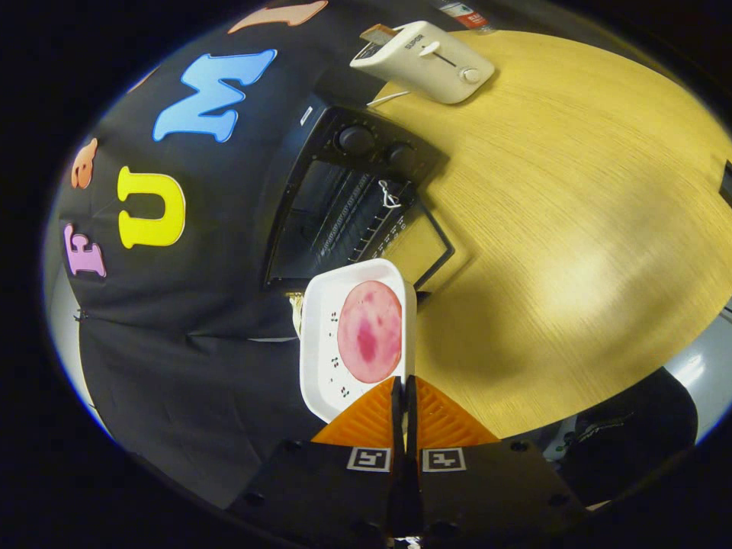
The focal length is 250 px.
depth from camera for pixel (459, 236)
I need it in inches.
11.7in.
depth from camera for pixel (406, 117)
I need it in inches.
17.8in.
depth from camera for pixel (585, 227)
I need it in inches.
6.1in.
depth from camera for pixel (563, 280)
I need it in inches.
6.8in.
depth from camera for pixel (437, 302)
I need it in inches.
12.8in.
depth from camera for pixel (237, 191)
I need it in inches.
24.2in.
